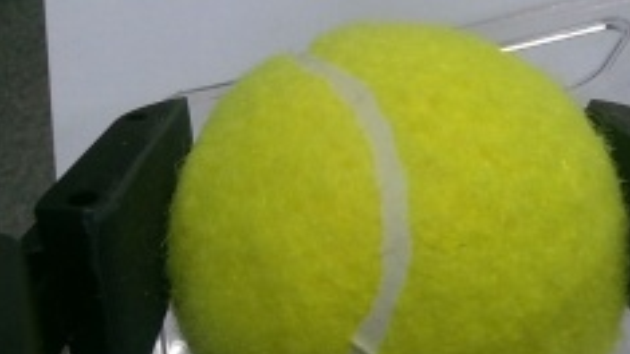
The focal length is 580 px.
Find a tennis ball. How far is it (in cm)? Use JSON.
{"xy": [398, 264], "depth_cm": 7.2}
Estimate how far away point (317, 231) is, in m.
0.07
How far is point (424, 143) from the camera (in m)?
0.07
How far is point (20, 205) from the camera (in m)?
0.95
